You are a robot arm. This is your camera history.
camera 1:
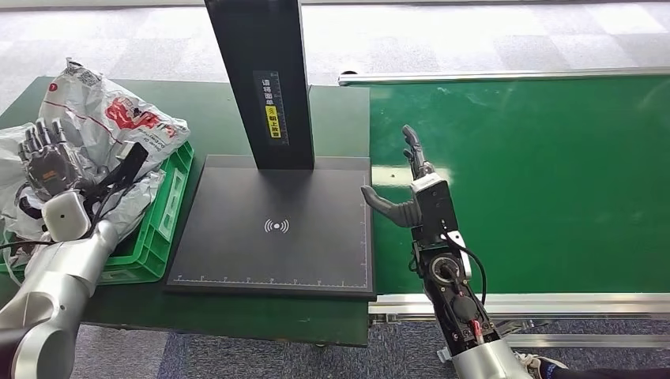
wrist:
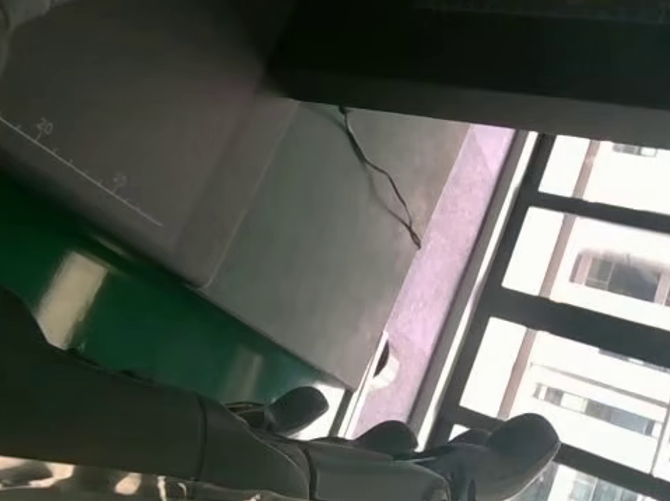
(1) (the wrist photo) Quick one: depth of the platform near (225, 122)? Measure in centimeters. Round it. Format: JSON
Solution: {"answer_cm": 38}
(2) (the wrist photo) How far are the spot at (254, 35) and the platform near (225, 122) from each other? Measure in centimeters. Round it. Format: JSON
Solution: {"answer_cm": 6}
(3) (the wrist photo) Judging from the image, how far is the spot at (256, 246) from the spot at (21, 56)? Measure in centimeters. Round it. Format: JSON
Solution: {"answer_cm": 22}
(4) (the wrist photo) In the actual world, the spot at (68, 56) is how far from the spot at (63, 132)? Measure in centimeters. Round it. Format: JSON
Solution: {"answer_cm": 3}
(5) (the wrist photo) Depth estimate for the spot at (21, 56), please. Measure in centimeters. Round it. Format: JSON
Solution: {"answer_cm": 27}
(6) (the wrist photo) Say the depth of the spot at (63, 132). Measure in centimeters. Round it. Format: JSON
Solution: {"answer_cm": 29}
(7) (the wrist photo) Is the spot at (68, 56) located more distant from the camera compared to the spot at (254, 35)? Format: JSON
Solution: {"answer": false}
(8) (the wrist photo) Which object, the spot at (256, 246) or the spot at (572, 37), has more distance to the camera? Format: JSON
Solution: {"answer": "spot at (256, 246)"}
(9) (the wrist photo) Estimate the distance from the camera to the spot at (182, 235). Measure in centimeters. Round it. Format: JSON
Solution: {"answer_cm": 37}
